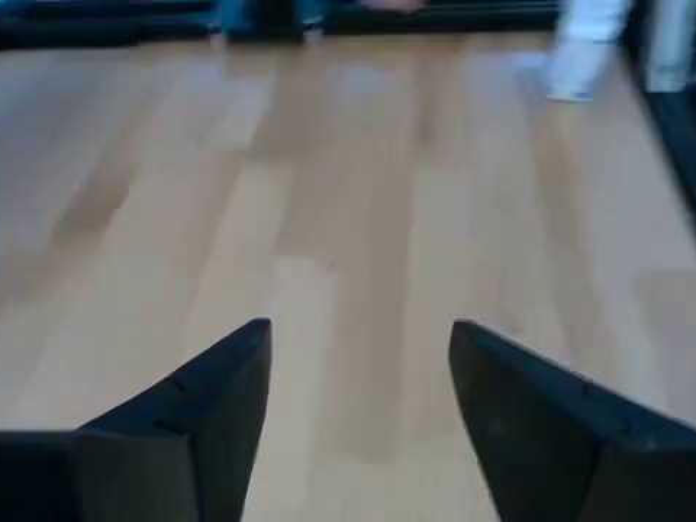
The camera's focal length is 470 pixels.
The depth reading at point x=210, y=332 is three hundred millimetres.
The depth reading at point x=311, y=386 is two hundred seventy-four millimetres.
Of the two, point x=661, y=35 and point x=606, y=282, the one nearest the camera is point x=606, y=282.
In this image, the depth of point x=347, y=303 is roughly three hundred eight millimetres.
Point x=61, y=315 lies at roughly three hundred fourteen millimetres from the camera.
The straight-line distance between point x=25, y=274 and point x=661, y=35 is five hundred fifty-six millimetres.
